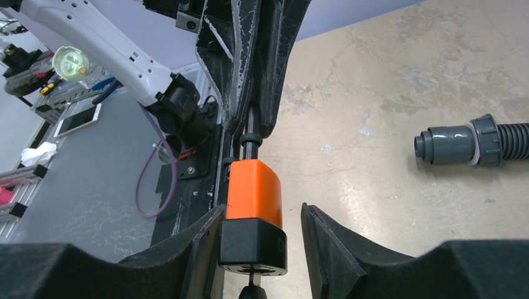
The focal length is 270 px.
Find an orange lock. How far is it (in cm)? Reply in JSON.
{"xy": [254, 187], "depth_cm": 10.7}
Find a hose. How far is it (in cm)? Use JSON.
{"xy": [158, 212], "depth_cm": 47.1}
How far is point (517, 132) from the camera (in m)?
0.326
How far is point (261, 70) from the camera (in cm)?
13.9
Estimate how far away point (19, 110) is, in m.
2.209
